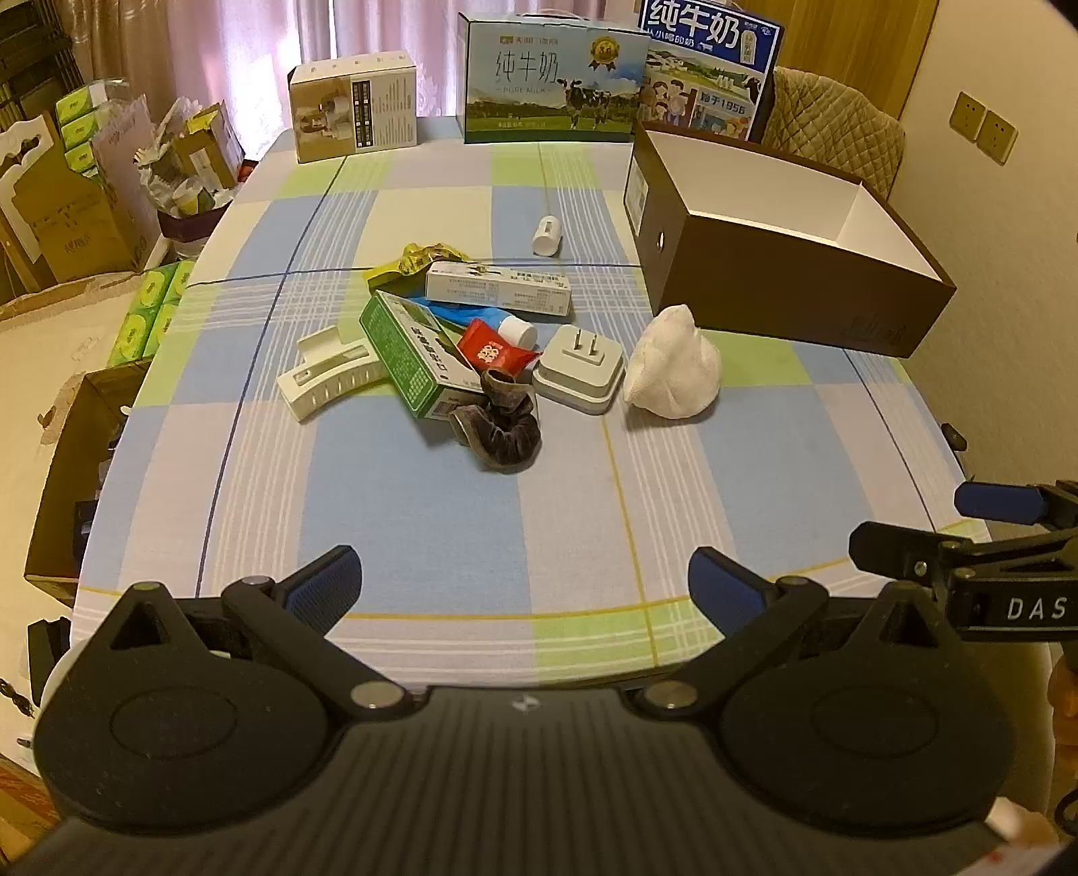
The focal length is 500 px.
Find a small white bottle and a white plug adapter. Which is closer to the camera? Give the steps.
Small white bottle: at (548, 234), depth ≈ 49.0 cm
White plug adapter: at (581, 368), depth ≈ 37.7 cm
Comparison: 37.7 < 49.0
Closer: white plug adapter
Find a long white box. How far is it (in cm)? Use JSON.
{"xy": [499, 288], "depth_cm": 42.3}
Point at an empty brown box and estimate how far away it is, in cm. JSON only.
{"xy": [775, 284], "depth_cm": 41.0}
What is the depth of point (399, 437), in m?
0.359
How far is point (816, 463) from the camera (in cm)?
37.4
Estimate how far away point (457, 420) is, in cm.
32.5
